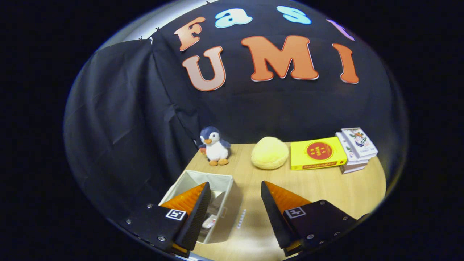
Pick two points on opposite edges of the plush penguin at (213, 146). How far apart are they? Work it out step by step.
Real size ≈ 12.1 cm
Edges: (205, 151), (225, 140)
Size in the image = √((225 - 205)² + (151 - 140)²) = 23 px
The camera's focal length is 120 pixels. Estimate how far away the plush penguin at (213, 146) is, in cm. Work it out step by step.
Distance = focal length × real size / size in the image = 120 × 12.1 / 23 = 63.1 cm
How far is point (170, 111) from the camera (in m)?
0.849
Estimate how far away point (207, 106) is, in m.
0.795
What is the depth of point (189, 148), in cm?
101.3
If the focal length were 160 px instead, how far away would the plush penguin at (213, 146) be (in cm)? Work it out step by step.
Distance = focal length × real size / size in the image = 160 × 12.1 / 23 = 84.2 cm
